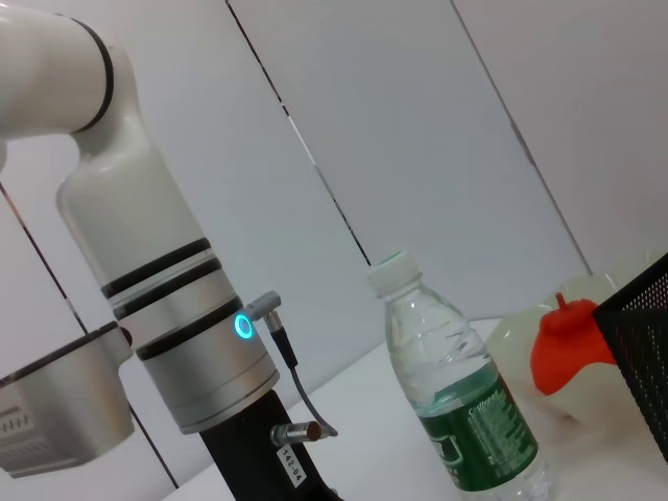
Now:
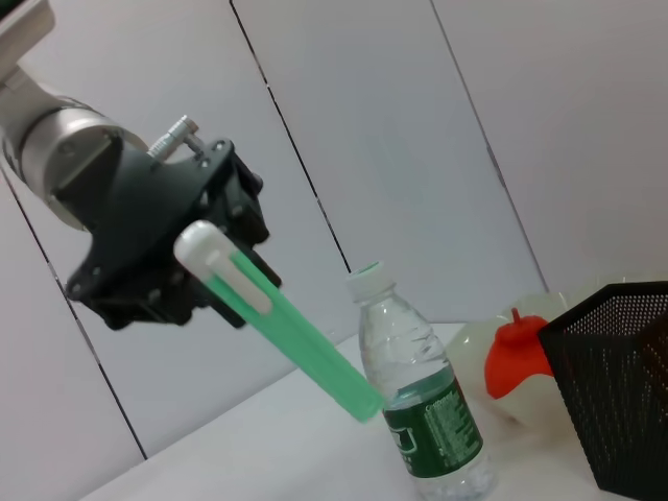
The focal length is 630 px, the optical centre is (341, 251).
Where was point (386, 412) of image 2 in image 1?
[424, 420]
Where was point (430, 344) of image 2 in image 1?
[466, 340]
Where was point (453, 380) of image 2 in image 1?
[497, 378]
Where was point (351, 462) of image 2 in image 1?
[391, 478]
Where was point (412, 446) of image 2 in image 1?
[457, 456]
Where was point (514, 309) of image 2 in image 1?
[558, 294]
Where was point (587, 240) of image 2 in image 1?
[631, 213]
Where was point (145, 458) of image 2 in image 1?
[177, 487]
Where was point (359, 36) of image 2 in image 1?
[363, 22]
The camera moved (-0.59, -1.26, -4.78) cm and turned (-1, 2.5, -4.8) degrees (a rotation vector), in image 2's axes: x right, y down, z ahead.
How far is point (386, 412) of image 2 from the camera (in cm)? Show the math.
In image 1: (424, 420)
Lens distortion: small
With the camera's turn undone = (424, 420) rotated by (1, -2.5, 4.8) degrees = (382, 413)
Shift in x = 382 − 386 = -4 px, too small to triangulate
Estimated depth ≈ 44.9 cm
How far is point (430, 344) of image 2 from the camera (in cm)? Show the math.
In image 1: (466, 340)
Lens distortion: small
With the camera's turn undone = (466, 340) rotated by (1, -2.5, 4.8) degrees = (430, 337)
Shift in y = 337 − 344 = -7 px, too small to triangulate
Estimated depth ≈ 43.9 cm
